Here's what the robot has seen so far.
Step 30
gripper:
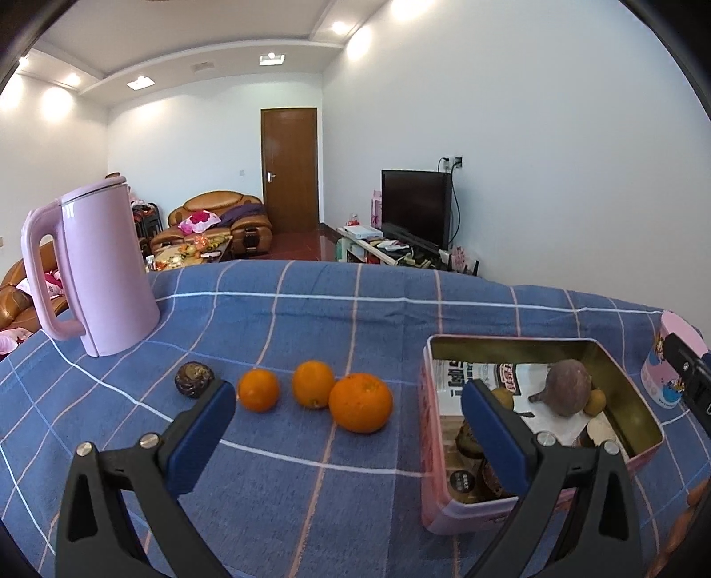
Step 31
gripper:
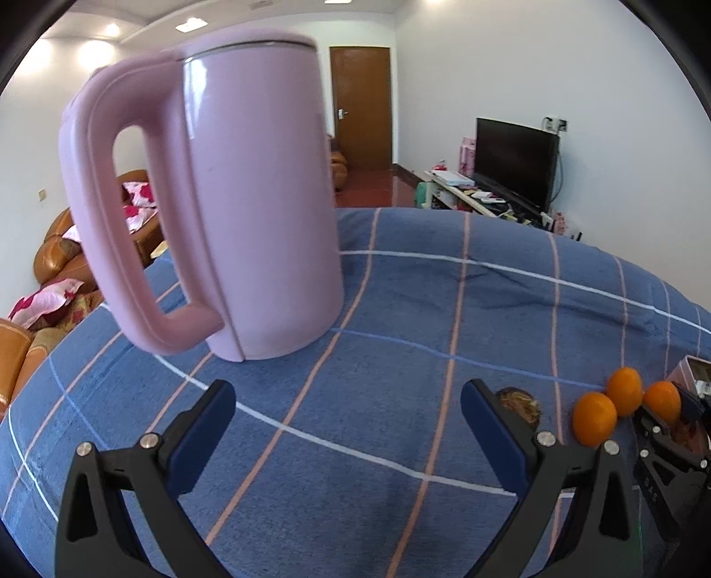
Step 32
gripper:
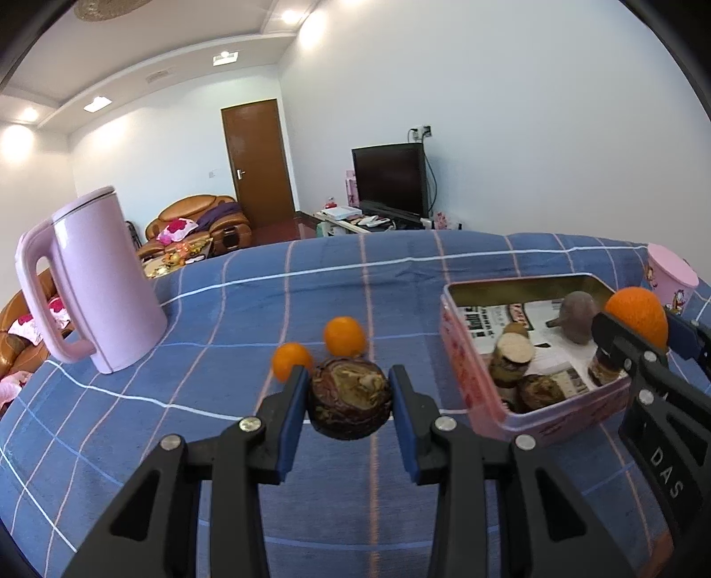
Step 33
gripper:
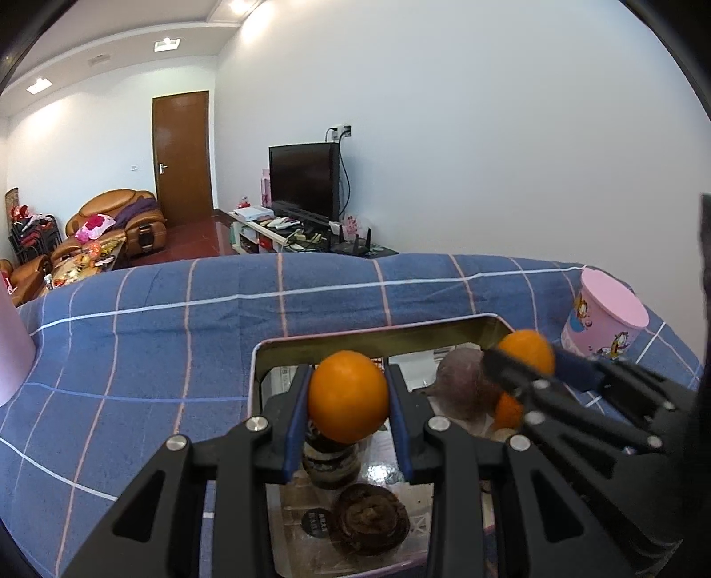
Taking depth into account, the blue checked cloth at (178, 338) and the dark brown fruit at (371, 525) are 0.21 m apart.
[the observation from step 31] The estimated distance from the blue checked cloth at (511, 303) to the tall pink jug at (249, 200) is 0.21 m.
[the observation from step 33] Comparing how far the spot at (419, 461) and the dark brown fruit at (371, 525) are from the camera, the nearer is the spot at (419, 461).
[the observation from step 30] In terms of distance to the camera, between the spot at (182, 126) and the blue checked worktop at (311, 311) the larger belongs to the spot at (182, 126).
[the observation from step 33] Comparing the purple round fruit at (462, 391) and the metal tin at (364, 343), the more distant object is the metal tin.
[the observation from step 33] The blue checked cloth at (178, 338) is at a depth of 0.21 m.
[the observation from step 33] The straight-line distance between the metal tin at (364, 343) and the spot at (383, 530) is 0.13 m.
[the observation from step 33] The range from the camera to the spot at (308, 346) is 0.19 m.
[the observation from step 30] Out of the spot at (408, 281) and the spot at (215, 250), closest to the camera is the spot at (408, 281).
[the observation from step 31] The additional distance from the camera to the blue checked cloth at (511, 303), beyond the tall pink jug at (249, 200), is 0.07 m.
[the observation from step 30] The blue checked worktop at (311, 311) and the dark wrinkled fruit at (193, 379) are 0.14 m apart.
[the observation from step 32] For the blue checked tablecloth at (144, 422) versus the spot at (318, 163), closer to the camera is the blue checked tablecloth at (144, 422).
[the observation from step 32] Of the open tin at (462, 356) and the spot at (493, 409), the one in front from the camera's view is the spot at (493, 409).
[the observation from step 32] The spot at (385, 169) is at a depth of 1.60 m.
